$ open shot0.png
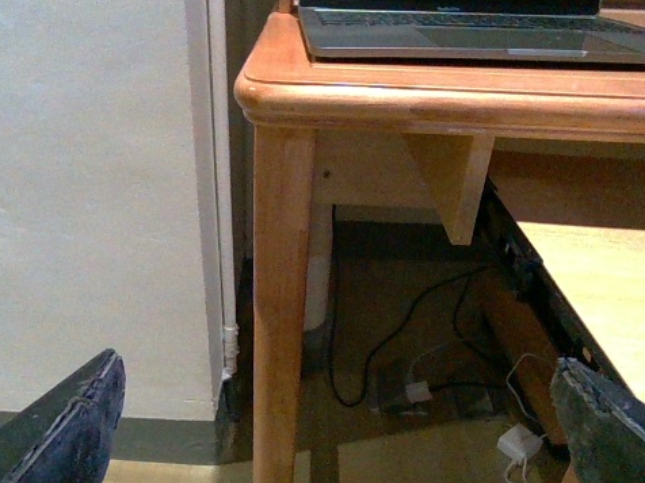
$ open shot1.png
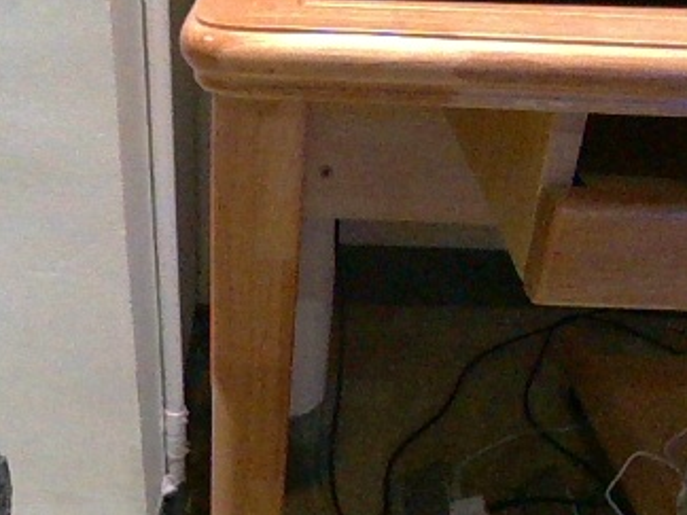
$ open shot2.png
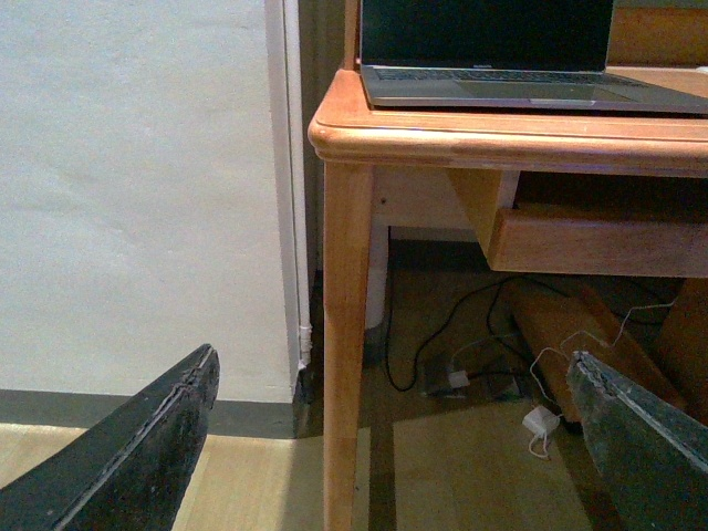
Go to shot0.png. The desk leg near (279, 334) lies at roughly 41.4 cm from the camera.
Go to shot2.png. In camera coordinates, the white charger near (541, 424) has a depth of 95.1 cm.
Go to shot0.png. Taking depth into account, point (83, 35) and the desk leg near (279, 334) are 41.6 cm apart.
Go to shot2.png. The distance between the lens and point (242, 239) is 71.3 cm.
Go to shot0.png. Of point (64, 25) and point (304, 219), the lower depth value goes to point (304, 219).
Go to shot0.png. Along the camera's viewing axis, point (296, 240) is 37.1 cm out.
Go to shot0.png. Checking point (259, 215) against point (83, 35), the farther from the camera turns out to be point (83, 35).
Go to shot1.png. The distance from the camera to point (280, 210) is 35.5 cm.
